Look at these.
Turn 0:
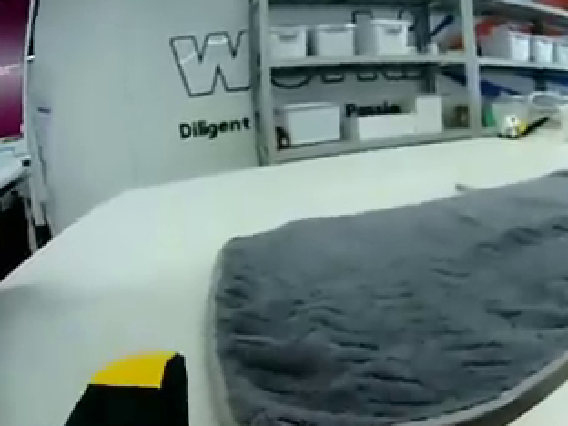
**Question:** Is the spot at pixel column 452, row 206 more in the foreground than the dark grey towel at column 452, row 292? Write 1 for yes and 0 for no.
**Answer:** 0

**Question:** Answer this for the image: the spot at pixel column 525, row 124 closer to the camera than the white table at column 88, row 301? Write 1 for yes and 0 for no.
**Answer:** 0

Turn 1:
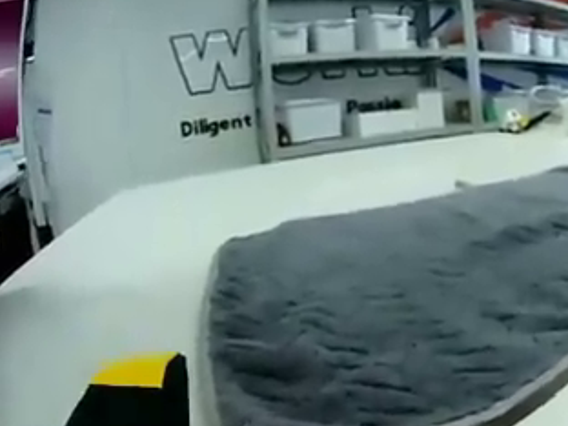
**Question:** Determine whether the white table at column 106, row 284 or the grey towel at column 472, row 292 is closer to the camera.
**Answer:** the grey towel

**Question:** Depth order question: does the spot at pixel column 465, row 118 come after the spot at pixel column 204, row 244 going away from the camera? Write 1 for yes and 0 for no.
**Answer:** 1

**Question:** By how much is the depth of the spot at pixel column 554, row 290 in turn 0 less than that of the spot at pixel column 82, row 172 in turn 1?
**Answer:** 90.9 inches

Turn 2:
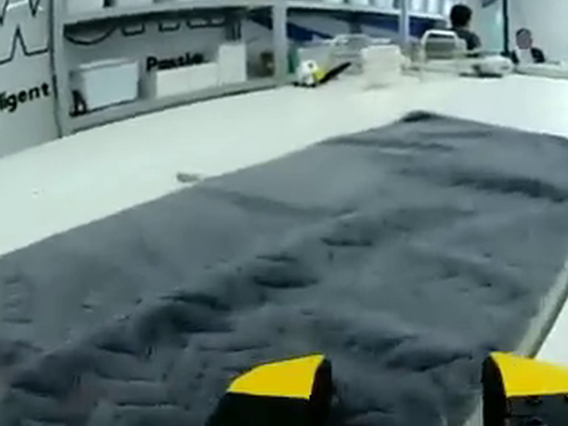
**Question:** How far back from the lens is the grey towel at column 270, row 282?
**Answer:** around 8.1 inches

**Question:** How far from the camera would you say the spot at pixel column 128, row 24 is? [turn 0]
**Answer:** around 96.4 inches

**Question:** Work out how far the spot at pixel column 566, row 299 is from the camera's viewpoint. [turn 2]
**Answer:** around 6.0 inches

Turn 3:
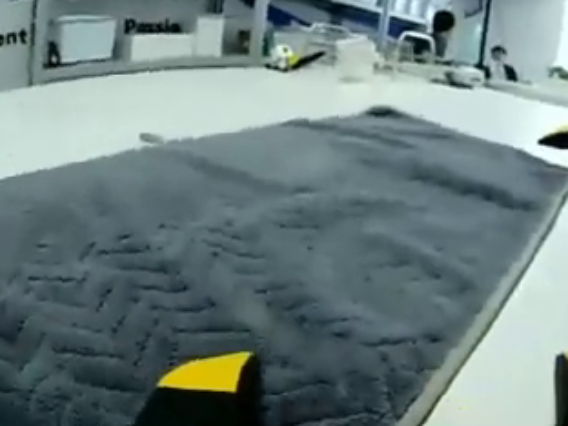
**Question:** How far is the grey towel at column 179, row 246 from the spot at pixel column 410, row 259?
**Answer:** around 5.0 inches

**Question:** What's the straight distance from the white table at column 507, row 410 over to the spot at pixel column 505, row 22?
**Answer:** around 253.4 inches

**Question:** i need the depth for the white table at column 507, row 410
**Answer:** around 4.4 inches

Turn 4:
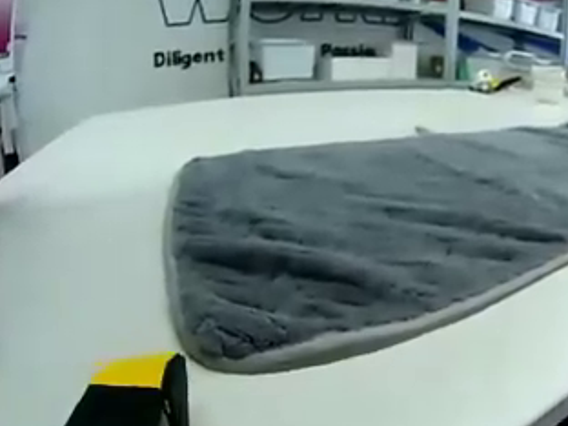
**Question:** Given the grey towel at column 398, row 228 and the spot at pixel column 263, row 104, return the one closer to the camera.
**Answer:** the grey towel at column 398, row 228

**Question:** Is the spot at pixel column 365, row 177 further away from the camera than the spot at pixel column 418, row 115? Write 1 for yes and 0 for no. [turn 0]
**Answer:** 0

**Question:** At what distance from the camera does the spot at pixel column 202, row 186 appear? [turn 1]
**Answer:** around 35.8 inches

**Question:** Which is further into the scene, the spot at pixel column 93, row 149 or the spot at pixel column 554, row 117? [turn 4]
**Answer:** the spot at pixel column 554, row 117

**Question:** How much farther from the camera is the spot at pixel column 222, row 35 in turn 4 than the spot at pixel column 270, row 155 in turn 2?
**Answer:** 84.8 inches

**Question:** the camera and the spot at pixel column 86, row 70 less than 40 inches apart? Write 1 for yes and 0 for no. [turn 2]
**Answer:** 0

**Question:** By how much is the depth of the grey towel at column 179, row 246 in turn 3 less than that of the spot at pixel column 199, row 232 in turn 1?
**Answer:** 11.8 inches

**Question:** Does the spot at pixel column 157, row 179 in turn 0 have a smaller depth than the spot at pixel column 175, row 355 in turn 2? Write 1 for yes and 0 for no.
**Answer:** 0

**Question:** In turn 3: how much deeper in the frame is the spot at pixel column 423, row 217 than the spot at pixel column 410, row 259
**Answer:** around 1.9 inches

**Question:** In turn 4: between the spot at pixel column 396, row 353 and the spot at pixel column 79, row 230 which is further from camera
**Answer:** the spot at pixel column 79, row 230

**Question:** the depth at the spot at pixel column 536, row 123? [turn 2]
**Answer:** around 20.2 inches

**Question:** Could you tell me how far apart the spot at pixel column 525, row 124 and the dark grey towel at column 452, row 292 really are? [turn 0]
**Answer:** around 49.6 inches

